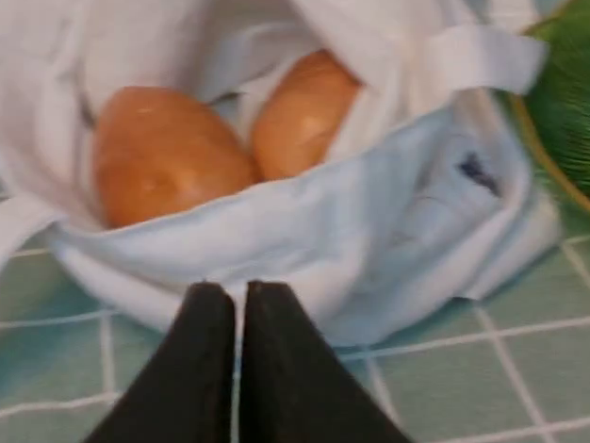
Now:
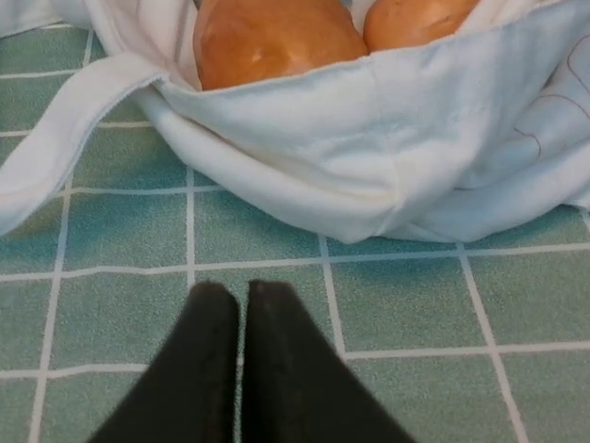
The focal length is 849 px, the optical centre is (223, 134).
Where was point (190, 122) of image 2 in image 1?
[93, 257]
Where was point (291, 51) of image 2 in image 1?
[181, 178]
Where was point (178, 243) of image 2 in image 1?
[96, 371]
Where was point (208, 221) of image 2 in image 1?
[124, 344]
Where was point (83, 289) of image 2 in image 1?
[6, 431]
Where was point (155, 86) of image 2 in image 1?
[55, 227]
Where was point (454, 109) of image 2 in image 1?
[334, 229]
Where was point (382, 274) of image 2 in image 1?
hidden
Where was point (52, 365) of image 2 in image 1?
out of view
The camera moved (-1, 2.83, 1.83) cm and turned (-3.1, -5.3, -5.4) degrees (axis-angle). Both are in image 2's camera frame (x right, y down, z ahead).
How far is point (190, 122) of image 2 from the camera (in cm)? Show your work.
Match in image 1: (93, 257)
Lens distortion: small
With the camera's turn undone = (93, 257) rotated by (3.1, 5.3, 5.4) degrees = (164, 201)
Shift in y = 201 - 122 = 79 px
Pixels from centre = 201 - 134 = 67 px
Depth = (focal length · move down - pixels from centre · move ahead) / shift = (849 · 2.83 - 67 · 1.83) / 79 = (2402.67 - 122.61) / 79 = 2280.06 / 79 = 28.9 cm
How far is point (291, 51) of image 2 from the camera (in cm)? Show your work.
Match in image 1: (181, 178)
Lens distortion: small
With the camera's turn undone = (181, 178) rotated by (3.1, 5.3, 5.4) degrees = (258, 132)
Shift in y = 132 - 51 = 81 px
Pixels from centre = 132 - 134 = -2 px
Depth = (focal length · move down - pixels from centre · move ahead) / shift = (849 · 2.83 - (-2) · 1.83) / 81 = (2402.67 - (-3.66)) / 81 = 2406.33 / 81 = 29.7 cm
